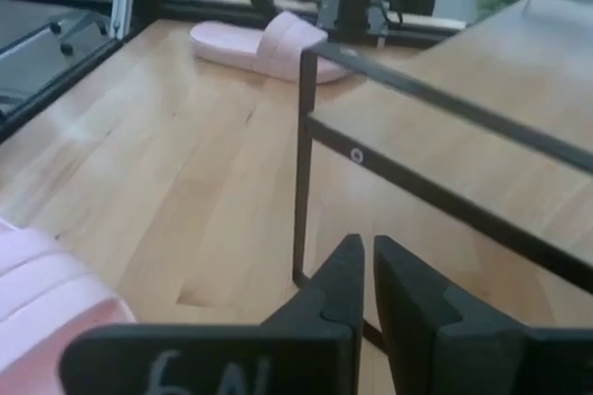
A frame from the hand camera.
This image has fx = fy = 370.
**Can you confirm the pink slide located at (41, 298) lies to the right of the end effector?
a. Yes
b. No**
b.

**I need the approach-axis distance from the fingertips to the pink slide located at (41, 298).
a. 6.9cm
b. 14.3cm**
a.

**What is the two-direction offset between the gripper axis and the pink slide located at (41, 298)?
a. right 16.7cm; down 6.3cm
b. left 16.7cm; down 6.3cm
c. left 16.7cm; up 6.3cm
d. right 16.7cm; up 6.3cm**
b.

